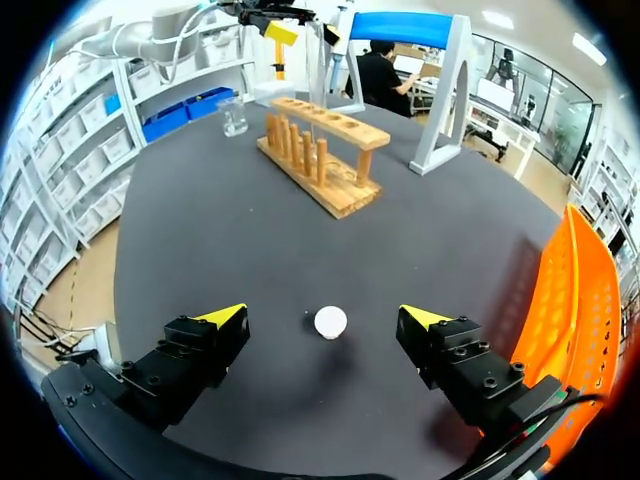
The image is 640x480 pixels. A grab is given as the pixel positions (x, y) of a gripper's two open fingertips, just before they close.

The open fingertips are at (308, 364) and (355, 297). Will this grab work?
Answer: Yes

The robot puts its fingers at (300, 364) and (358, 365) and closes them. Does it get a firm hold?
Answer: No

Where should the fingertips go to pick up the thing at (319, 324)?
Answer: [[303, 326], [358, 327]]

